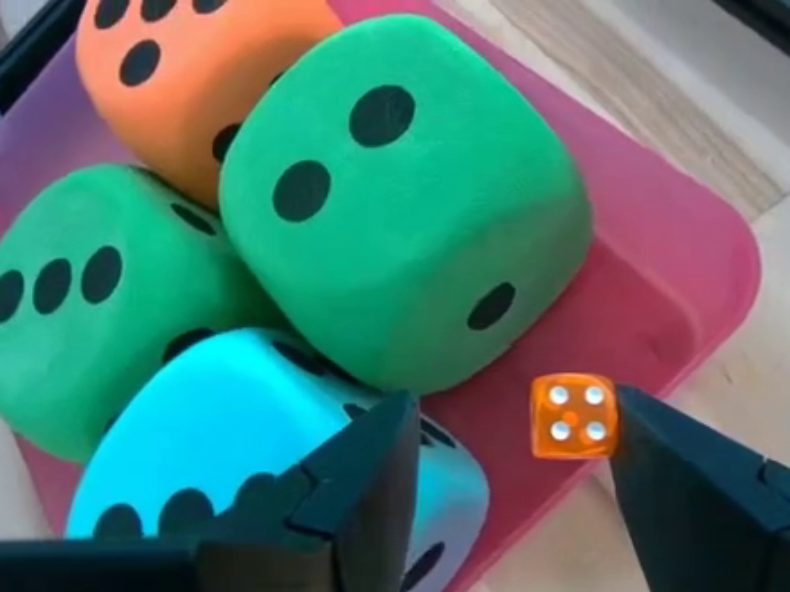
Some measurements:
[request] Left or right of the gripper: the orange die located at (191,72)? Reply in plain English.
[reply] Left for the orange die located at (191,72).
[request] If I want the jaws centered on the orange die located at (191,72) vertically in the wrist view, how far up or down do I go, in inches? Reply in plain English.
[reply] Nudge it 2.5 inches up.
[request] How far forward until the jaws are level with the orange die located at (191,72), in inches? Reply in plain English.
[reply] Around 3.7 inches to go.
